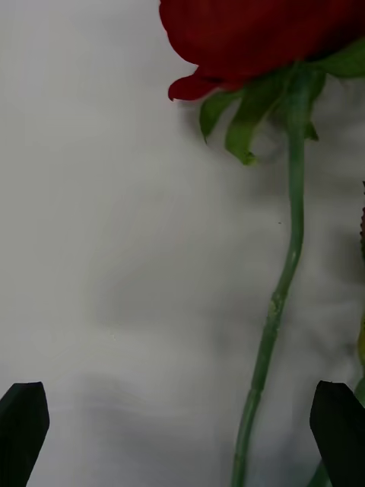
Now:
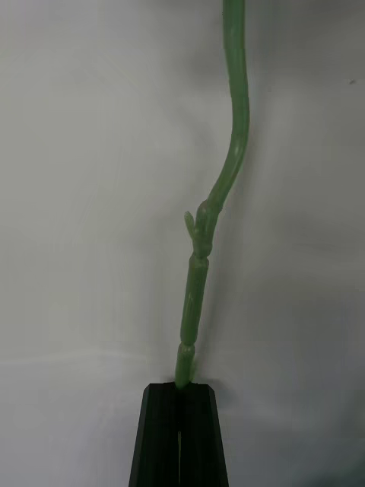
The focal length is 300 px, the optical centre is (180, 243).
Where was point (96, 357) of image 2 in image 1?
[92, 408]
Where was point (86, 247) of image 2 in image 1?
[91, 321]
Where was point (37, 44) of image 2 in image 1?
[68, 175]
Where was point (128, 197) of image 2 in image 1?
[127, 286]
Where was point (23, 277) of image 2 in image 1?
[38, 341]
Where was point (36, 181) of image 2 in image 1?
[56, 269]
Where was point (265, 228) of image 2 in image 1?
[224, 313]
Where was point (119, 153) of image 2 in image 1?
[123, 254]
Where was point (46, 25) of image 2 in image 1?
[76, 164]
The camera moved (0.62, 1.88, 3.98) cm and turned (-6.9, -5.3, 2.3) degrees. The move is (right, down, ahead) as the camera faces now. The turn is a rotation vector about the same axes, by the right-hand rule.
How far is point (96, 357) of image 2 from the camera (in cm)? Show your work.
In image 1: (92, 408)
Lens distortion: small
Corrected for the turn = (92, 408) rotated by (6.9, 5.3, -2.3) degrees = (131, 363)
Shift in x = 131 - 96 = 35 px
Pixels from centre = 131 - 180 = -49 px
Depth = (focal length * move right - pixels from centre * move ahead) / shift = (300 * 0.62 - (-49) * 3.98) / 35 = (186 - (-195.02)) / 35 = 381.02 / 35 = 10.9 cm
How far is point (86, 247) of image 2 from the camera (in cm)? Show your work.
In image 1: (91, 321)
Lens distortion: small
Corrected for the turn = (91, 321) rotated by (6.9, 5.3, -2.3) degrees = (125, 285)
Shift in x = 125 - 86 = 39 px
Pixels from centre = 125 - 180 = -55 px
Depth = (focal length * move right - pixels from centre * move ahead) / shift = (300 * 0.62 - (-55) * 3.98) / 39 = (186 - (-218.9)) / 39 = 404.9 / 39 = 10.4 cm
